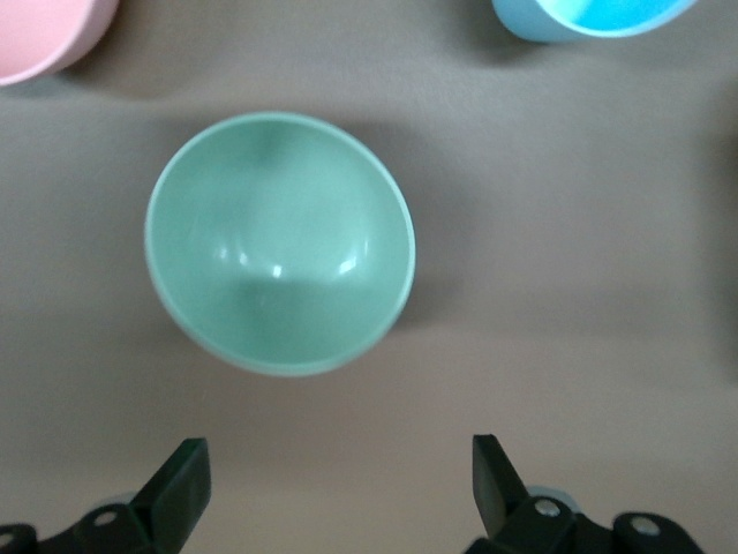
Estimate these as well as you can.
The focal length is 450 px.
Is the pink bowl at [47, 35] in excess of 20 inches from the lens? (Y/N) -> N
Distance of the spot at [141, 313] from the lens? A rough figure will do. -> about 12 inches
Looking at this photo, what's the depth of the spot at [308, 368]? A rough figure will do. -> about 10 inches
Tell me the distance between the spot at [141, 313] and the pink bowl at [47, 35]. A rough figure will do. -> about 6 inches
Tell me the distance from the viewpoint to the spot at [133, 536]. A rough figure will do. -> about 4 inches
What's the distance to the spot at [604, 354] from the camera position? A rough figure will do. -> about 12 inches
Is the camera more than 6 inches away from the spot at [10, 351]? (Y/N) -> Y
